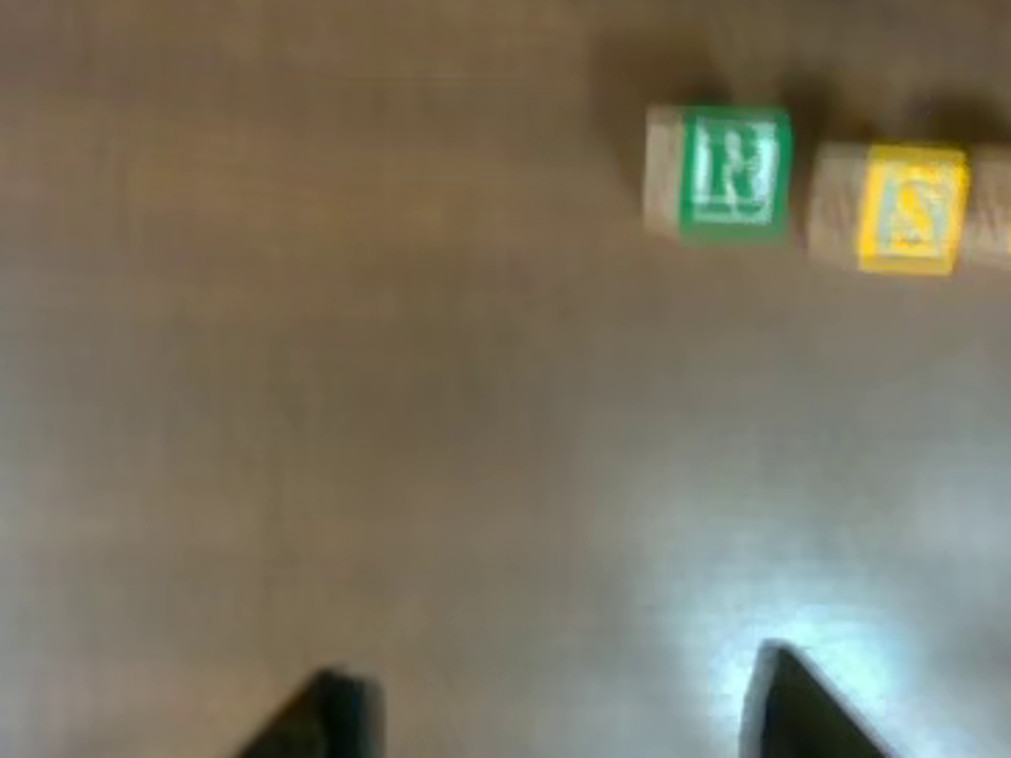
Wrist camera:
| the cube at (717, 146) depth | 25 cm |
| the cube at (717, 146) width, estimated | 4 cm |
